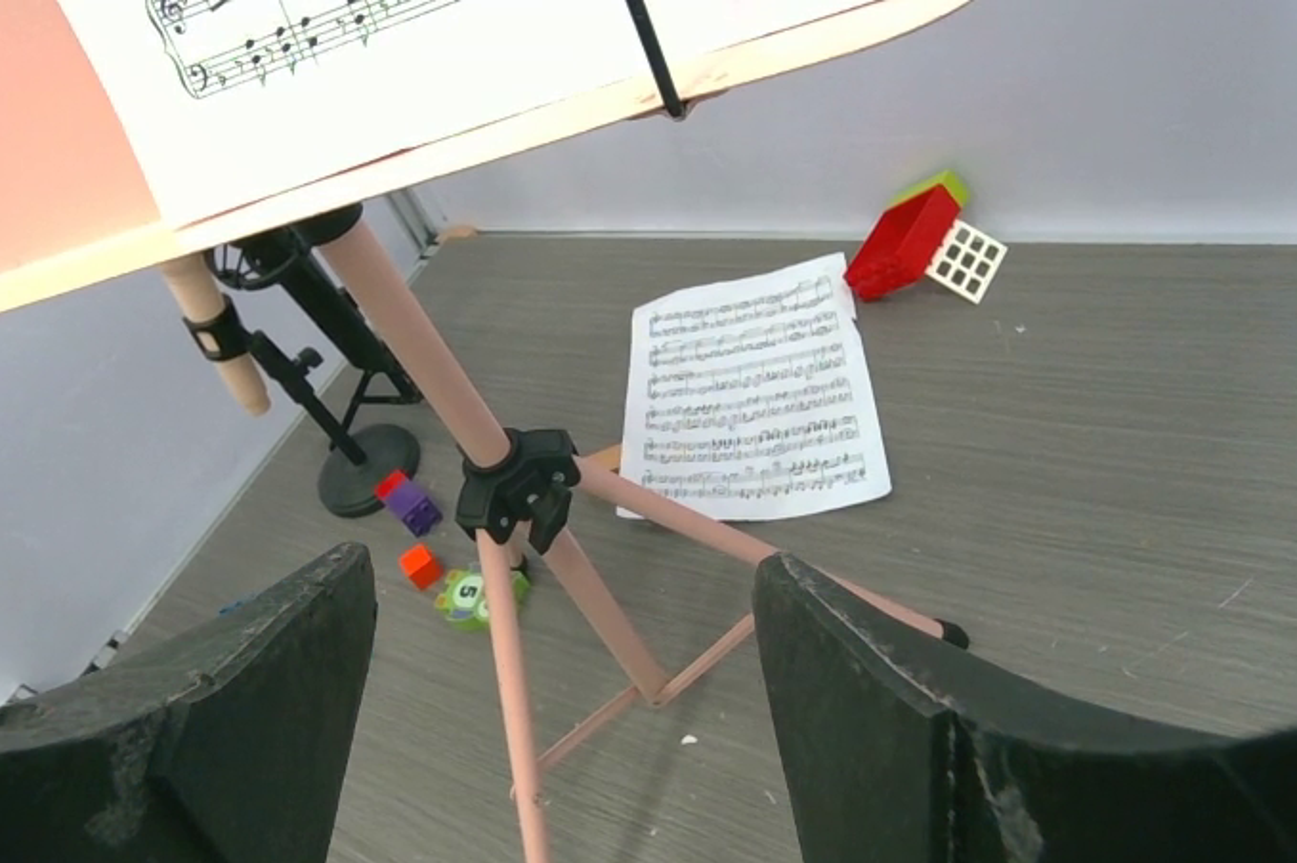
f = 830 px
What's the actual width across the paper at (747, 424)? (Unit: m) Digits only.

0.211

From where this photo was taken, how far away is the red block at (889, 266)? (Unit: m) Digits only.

0.695

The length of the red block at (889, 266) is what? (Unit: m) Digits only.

0.116

